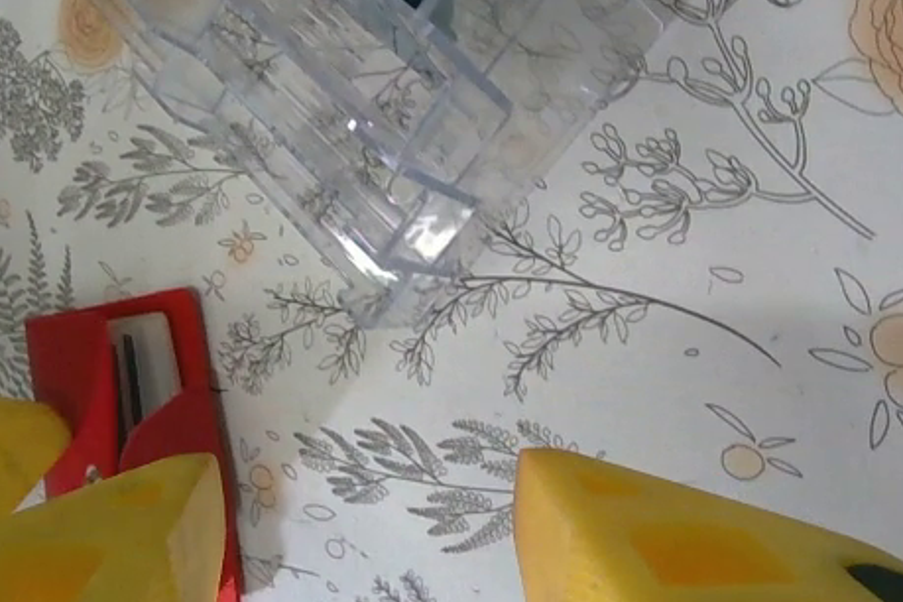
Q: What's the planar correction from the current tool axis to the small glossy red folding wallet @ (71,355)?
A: Left: 10.2 centimeters, down: 9.4 centimeters.
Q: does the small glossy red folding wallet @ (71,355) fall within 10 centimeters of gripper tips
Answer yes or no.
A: No.
